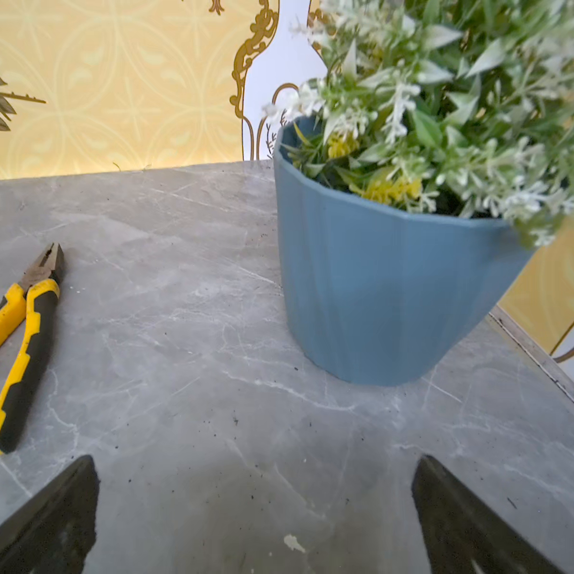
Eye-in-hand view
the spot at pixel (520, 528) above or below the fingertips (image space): below
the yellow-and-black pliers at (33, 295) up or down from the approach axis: down
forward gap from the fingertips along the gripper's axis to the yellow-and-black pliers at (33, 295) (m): 0.150
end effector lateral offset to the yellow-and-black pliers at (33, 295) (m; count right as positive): -0.163
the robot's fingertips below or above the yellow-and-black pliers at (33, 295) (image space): below
